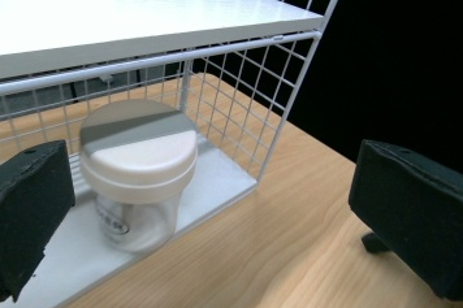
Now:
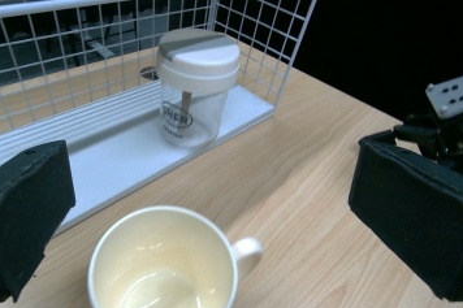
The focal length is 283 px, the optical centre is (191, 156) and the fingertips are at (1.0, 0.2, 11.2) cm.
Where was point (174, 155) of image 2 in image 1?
[113, 260]
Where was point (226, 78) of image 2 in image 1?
[172, 183]
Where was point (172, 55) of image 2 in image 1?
[92, 150]
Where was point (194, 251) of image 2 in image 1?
out of view
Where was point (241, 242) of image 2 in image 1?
out of view
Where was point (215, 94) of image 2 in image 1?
[159, 199]
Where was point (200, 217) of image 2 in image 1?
out of view
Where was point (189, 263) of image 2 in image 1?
out of view
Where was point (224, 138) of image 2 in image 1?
[187, 229]
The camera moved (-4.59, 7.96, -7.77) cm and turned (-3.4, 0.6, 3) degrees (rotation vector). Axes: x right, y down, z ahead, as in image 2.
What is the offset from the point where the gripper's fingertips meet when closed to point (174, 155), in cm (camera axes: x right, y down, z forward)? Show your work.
Same point in image 1: (113, 260)
Lens distortion: small
With the camera's turn undone = (113, 260) rotated by (3.4, -0.6, -3) degrees = (116, 246)
Shift in y = 246 - 155 = 91 px
Pixels from centre = 246 - 156 = 90 px
Depth = (focal length · move down - pixels from centre · move ahead) / shift = (283 · 7.96 - 90 · (-7.77)) / 91 = (2252.68 - (-699.3)) / 91 = 2951.98 / 91 = 32.4 cm
Right of the camera = (x - centre x) · depth / focal length = (174 - 191) · 32.4 / 283 = -1.9 cm
Down from the camera = (y - centre y) · depth / focal length = (155 - 156) · 32.4 / 283 = -0.1 cm
From the fingertips = (right, down, depth) - fingertips = (-1.9, -0.1, 32.4) - (1.0, 0.2, 11.2) = (-2.9, -0.3, 21.2) cm
If I closed now, would that point be between the fingertips? no
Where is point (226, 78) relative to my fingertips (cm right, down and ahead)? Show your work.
Same point in image 1: (172, 183)
Lens distortion: small
With the camera's turn undone = (172, 183) rotated by (3.4, -0.6, -3) degrees = (170, 167)
Shift in y = 167 - 78 = 89 px
Pixels from centre = 167 - 156 = 11 px
Depth = (focal length · move down - pixels from centre · move ahead) / shift = (283 · 7.96 - 11 · (-7.77)) / 89 = (2252.68 - (-85.47)) / 89 = 2338.15 / 89 = 26.3 cm
Right of the camera = (x - centre x) · depth / focal length = (226 - 191) · 26.3 / 283 = 3.3 cm
Down from the camera = (y - centre y) · depth / focal length = (78 - 156) · 26.3 / 283 = -7.2 cm
From the fingertips = (right, down, depth) - fingertips = (3.3, -7.2, 26.3) - (1.0, 0.2, 11.2) = (2.3, -7.4, 15.1) cm
If I closed now, would that point be between the fingertips? no
